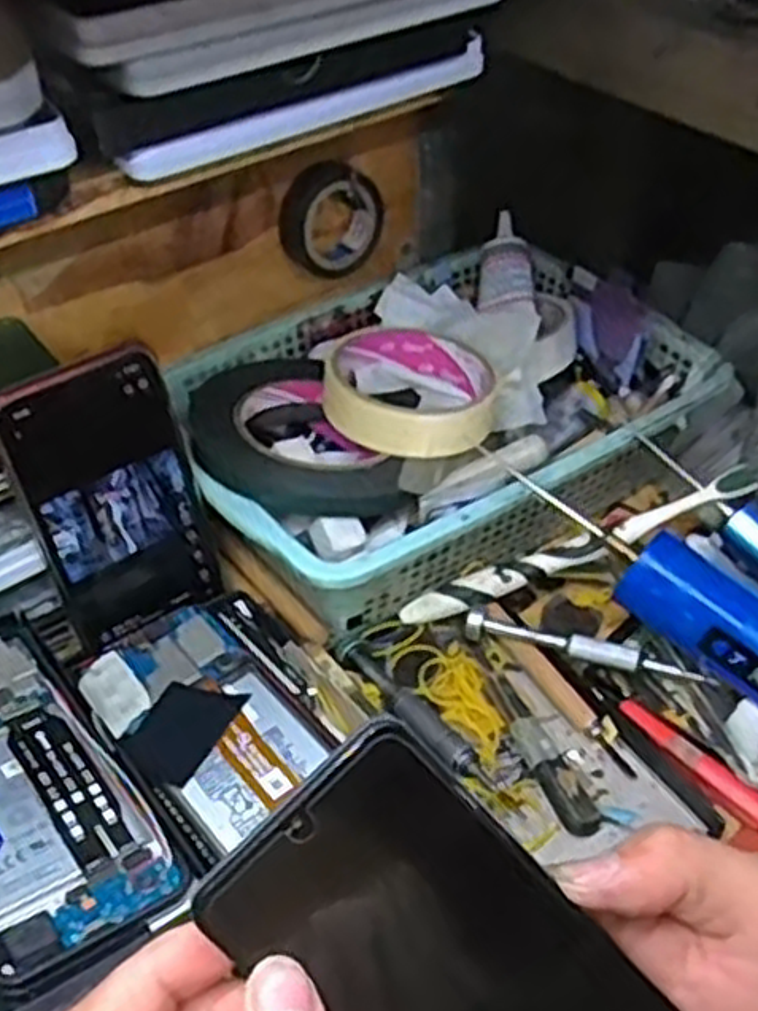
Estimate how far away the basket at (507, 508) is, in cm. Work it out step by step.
Opposite edges: (227, 523), (665, 317)
True size: about 26.2 cm
Apparent size = sqrt((665 - 227)^2 + (523 - 317)^2) = 484 px
Focal length: about 1030 px
Distance = focal length * true size / apparent size = 1030 * 26.2 / 484 = 55.8 cm
